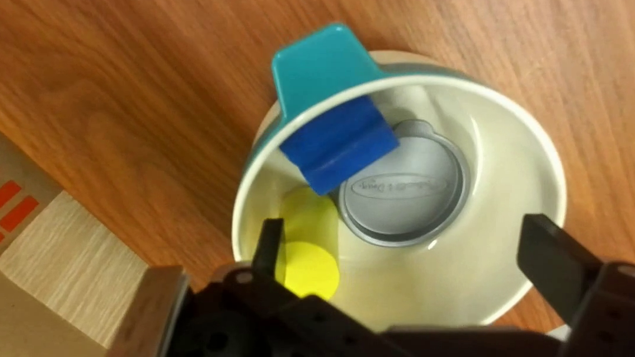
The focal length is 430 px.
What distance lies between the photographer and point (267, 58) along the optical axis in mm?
191

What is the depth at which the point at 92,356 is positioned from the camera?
21.8 cm

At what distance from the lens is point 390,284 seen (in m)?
0.212

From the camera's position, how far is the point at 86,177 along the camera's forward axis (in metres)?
0.212

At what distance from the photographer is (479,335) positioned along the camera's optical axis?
9.3 cm

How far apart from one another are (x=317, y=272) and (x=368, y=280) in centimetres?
5.5

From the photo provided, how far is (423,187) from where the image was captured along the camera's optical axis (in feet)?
0.660

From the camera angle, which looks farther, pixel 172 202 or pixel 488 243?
pixel 172 202

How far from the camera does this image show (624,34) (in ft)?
0.638

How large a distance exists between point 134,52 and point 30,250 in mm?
113

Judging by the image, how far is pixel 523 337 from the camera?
0.092 metres

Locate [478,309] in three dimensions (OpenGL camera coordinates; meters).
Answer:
(0.070, -0.057, -0.185)

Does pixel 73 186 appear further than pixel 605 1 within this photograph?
Yes

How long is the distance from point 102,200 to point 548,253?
0.200m

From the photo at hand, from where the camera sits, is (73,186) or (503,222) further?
(73,186)

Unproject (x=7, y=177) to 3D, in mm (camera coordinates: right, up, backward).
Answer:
(-156, 0, -221)

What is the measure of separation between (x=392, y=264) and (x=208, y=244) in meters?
0.098

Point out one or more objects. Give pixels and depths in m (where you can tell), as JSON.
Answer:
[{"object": "gray disc", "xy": [406, 200], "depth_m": 0.204}, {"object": "yellow cylinder", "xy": [310, 270], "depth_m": 0.169}, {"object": "cream pot", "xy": [506, 178], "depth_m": 0.188}, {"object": "teal handle", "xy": [324, 64]}]
